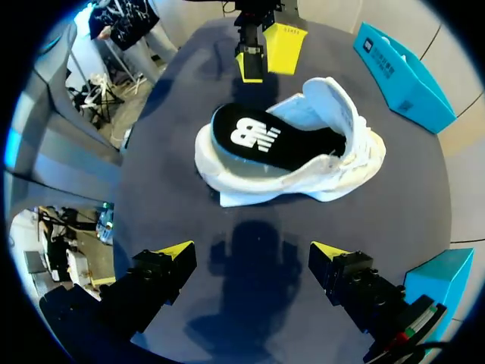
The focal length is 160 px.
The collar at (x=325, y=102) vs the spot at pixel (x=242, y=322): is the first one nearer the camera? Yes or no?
yes
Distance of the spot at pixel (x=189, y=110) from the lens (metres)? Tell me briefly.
From the lens, the spot at pixel (x=189, y=110) is about 0.281m away.
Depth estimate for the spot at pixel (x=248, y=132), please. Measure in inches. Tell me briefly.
The spot at pixel (x=248, y=132) lies at roughly 5.9in from the camera.
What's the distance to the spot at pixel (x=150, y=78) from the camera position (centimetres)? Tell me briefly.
The range from the camera to the spot at pixel (x=150, y=78) is 99.9cm.
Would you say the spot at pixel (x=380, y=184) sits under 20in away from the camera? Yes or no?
yes
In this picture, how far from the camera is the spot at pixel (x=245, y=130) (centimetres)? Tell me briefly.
The spot at pixel (x=245, y=130) appears at a camera distance of 14.8cm.
